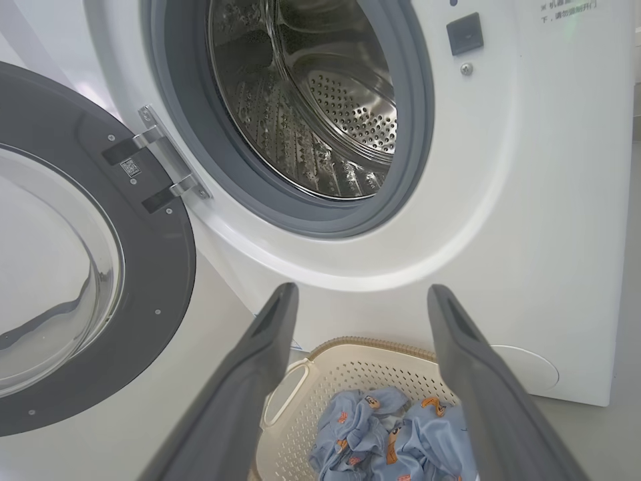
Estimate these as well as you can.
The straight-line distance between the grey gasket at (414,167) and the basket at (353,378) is 36.1 cm.
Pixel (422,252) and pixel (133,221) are 36.3 cm apart.
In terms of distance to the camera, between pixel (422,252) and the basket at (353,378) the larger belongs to the basket at (353,378).
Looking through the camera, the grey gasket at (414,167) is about 30.3 cm away.
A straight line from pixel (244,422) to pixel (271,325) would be 2.5 cm long.
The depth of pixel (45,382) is 46.0 cm.
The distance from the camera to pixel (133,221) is 44.2 cm.
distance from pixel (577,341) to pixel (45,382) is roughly 65.5 cm
